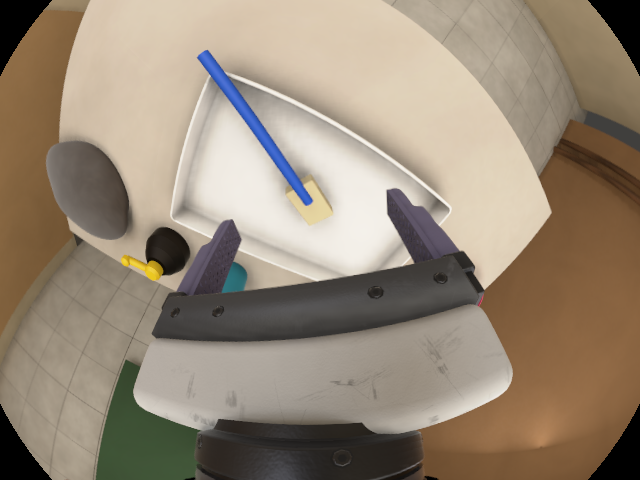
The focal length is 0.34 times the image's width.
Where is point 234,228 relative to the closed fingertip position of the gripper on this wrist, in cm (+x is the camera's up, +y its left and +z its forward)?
(-0.9, 5.5, -0.2)

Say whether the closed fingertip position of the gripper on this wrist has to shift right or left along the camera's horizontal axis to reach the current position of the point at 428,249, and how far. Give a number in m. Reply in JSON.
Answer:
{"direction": "right", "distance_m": 0.055}

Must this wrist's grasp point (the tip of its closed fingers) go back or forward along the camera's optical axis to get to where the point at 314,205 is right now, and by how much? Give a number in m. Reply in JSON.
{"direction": "forward", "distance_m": 0.164}

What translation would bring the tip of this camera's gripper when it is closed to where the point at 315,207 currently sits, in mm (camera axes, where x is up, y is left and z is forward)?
(31, -1, 166)

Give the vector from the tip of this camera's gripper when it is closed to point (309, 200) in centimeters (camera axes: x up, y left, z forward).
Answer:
(3.8, 0.7, 15.1)

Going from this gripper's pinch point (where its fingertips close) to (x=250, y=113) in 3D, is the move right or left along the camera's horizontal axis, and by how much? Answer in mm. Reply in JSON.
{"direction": "left", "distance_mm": 73}

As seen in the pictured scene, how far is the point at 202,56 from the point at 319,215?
274mm

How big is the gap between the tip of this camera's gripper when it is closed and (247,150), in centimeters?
20.1

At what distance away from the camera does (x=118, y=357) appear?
80.0 cm

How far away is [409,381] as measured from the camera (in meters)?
0.036

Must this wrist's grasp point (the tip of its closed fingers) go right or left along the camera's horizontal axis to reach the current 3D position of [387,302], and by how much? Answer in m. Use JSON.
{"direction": "right", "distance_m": 0.026}

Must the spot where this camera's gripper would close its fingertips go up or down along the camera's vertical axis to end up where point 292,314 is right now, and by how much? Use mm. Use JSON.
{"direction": "down", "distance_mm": 39}

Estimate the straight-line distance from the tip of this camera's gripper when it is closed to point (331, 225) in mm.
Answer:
218

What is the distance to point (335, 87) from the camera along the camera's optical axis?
24.3 cm

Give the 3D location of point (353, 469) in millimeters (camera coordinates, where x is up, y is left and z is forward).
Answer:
(-38, -6, 21)

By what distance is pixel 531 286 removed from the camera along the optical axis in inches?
35.47

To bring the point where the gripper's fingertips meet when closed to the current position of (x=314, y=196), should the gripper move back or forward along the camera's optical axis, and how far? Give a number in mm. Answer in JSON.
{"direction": "forward", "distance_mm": 153}

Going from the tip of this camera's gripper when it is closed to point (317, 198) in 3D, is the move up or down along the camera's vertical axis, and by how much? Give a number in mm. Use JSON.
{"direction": "up", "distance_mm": 42}
